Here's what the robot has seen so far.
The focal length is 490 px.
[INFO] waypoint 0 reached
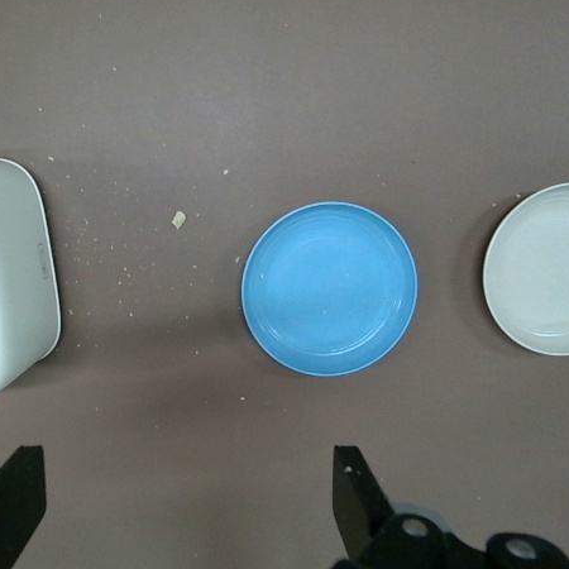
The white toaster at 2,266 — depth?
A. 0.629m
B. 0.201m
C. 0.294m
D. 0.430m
D.

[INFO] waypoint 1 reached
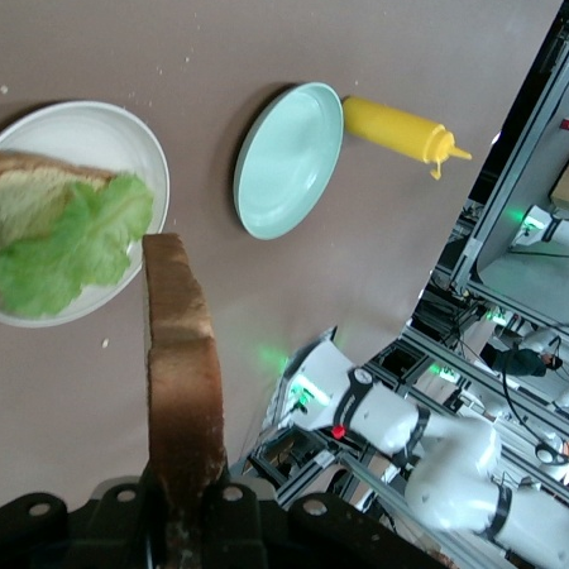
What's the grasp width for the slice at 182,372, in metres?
0.017m

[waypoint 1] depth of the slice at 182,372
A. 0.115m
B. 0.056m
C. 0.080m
A.

